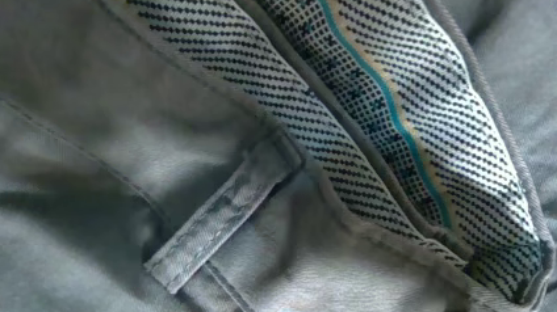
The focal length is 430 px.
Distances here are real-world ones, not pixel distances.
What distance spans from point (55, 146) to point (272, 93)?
0.062 meters

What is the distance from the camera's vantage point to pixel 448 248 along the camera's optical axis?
0.375 feet

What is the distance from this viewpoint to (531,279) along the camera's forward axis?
109 millimetres

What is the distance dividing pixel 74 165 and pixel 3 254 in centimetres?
3.6

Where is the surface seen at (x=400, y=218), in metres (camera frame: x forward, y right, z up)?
(0.114, 0.033, -0.017)

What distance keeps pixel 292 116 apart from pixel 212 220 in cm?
4.1

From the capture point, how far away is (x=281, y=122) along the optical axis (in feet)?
0.390

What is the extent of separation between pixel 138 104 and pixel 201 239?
4.3 centimetres

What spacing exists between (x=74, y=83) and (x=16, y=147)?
2.6 centimetres

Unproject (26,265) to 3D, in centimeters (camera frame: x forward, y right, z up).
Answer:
(12.7, -7.4, -3.3)

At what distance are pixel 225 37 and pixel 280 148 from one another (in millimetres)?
33

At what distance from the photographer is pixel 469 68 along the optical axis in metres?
0.099

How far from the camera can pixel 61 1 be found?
11.1 centimetres

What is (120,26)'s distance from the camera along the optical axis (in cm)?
11.0

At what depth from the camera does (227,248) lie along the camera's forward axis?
131mm

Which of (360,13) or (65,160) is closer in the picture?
(360,13)

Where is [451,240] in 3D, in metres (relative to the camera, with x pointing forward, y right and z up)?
(0.114, 0.048, -0.023)

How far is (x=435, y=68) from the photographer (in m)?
0.101

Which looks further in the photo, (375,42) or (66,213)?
(66,213)

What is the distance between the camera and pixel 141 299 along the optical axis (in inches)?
4.92
